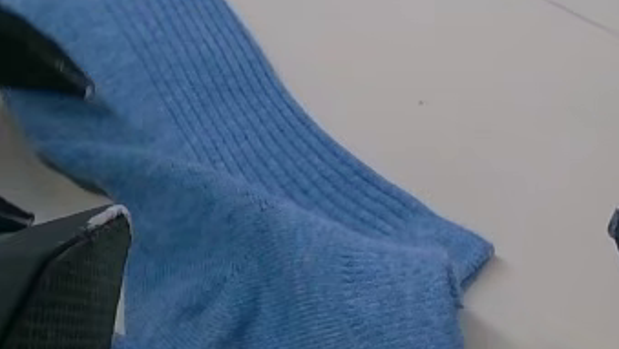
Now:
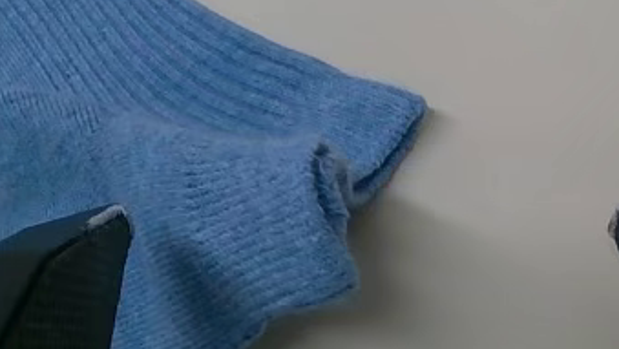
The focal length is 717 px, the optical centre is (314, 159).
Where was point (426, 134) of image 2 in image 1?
[488, 273]
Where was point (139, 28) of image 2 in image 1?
[277, 139]
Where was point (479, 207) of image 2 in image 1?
[527, 331]
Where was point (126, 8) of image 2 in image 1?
[267, 120]
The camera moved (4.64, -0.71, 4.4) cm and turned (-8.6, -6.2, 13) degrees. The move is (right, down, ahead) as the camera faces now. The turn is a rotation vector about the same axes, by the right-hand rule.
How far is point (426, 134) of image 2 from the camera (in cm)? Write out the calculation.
Same point in image 1: (488, 273)
Lens distortion: small
Without the rotation = (488, 273) rotated by (8.6, 6.2, -13) degrees = (580, 115)
Parallax in x = 580 − 426 = 154 px
Pixels from centre = 580 − 314 = 266 px
Depth = (focal length × move right − pixels from centre × move ahead) ÷ parallax = (717 × 4.64 − 266 × 4.4) ÷ 154 = (3326.88 − 1170.4) ÷ 154 = 2156.48 ÷ 154 = 14.0 cm
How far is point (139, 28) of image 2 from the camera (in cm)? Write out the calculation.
Same point in image 1: (277, 139)
Lens distortion: small
Without the rotation = (277, 139) rotated by (8.6, 6.2, -13) degrees = (338, 31)
Parallax in x = 338 − 139 = 199 px
Pixels from centre = 338 − 314 = 24 px
Depth = (focal length × move right − pixels from centre × move ahead) ÷ parallax = (717 × 4.64 − 24 × 4.4) ÷ 199 = (3326.88 − 105.6) ÷ 199 = 3221.28 ÷ 199 = 16.2 cm
